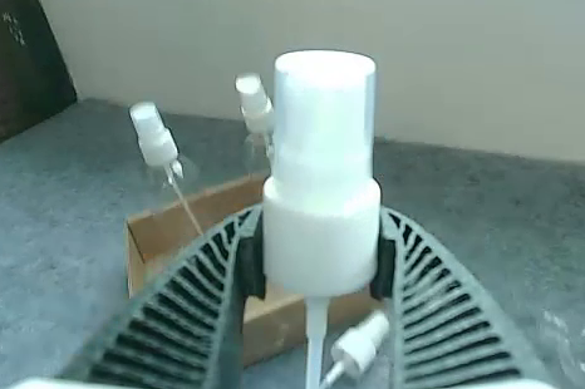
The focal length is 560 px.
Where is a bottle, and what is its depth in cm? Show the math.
Pixel: (171, 172)
Edges: (147, 175), (192, 163)
Apparent size = √((192 − 147)² + (175 − 163)²) = 47 px
True size ≈ 3.1 cm
Depth = focal length × true size ÷ apparent size = 560 × 3.1 ÷ 47 = 36.9 cm
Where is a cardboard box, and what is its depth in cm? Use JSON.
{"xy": [157, 235], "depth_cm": 45.3}
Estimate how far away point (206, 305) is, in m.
0.10
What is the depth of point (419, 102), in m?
0.54
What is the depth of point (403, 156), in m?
0.54
